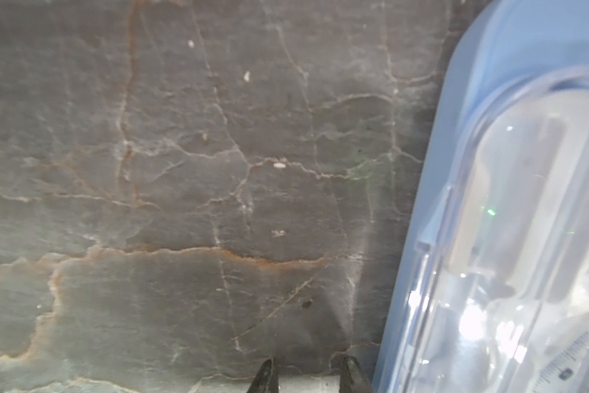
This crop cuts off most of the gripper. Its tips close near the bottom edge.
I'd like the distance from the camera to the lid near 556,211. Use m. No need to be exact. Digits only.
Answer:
0.07
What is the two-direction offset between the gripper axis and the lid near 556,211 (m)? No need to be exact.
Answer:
0.07 to the right, 0.06 up
